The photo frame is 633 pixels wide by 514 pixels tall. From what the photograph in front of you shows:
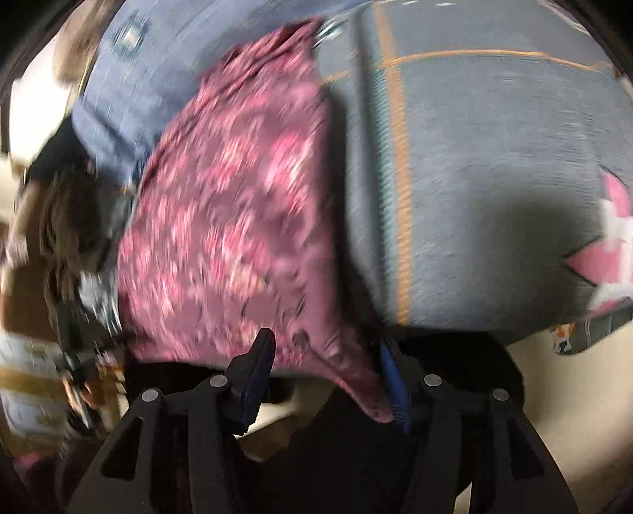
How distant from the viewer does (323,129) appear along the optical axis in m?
0.119

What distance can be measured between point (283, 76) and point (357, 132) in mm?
113

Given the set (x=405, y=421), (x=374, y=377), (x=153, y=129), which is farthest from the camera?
(x=153, y=129)

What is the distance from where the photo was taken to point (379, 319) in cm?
10.8

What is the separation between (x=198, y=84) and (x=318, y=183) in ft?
1.674

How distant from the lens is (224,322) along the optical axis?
0.517ft

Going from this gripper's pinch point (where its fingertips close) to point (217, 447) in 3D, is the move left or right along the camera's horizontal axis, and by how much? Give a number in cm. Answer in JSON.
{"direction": "left", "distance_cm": 2.7}

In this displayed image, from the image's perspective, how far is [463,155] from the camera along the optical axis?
0.252ft

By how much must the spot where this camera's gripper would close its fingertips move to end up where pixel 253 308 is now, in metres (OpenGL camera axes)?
(-0.040, 0.014, -0.010)

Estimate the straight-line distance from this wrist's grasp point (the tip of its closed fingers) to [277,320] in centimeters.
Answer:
2.6

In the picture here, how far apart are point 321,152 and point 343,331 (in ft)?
0.299

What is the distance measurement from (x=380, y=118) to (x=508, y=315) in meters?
0.108

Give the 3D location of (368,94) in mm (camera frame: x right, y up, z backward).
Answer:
(26, 94, -104)

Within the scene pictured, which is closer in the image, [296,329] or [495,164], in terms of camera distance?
[495,164]

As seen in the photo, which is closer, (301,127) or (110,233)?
(301,127)

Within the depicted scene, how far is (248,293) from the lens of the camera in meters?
0.141

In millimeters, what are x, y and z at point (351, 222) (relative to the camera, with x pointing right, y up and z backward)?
(15, 22, -110)

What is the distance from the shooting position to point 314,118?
4.83 inches

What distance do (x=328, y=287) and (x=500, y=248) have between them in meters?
0.076

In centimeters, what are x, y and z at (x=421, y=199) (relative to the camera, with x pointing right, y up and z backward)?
(4.3, 3.0, -9.3)

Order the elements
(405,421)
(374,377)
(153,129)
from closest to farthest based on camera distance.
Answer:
(405,421) < (374,377) < (153,129)

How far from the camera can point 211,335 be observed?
169 mm

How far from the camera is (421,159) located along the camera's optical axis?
3.53 inches

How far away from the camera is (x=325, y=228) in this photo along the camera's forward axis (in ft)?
0.369

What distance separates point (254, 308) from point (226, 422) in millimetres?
81

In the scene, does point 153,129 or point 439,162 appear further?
point 153,129

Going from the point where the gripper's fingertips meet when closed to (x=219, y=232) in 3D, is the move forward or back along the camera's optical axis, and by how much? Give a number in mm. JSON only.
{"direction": "forward", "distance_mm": 28}
